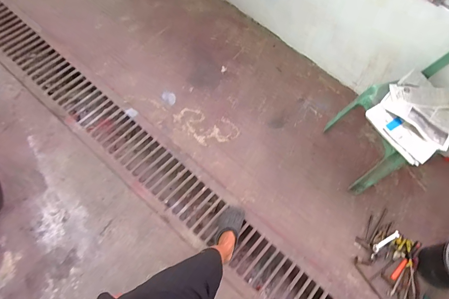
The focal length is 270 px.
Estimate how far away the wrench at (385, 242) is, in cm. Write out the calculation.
Edge pixels: (372, 250), (398, 232)
Physical size across the line of sight ≈ 16.1 cm
Size in pixels = √((398 − 372)² + (250 − 232)²) = 32 px
Distance from the camera = focal length × physical size / size in pixels = 270 × 16.1 / 32 = 135.8 cm
